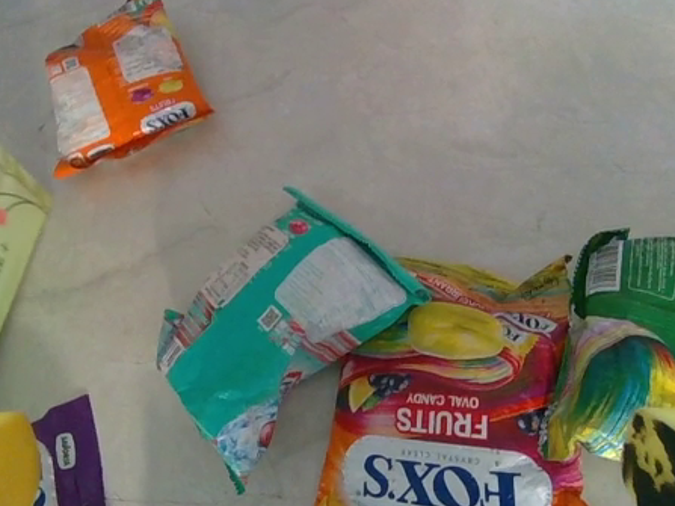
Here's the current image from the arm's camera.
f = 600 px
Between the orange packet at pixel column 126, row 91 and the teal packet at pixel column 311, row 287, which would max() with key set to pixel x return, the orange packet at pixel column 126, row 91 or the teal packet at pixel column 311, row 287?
the teal packet

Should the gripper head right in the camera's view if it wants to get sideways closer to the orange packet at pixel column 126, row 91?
no

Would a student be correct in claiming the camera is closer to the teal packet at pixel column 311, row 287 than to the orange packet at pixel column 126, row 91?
yes

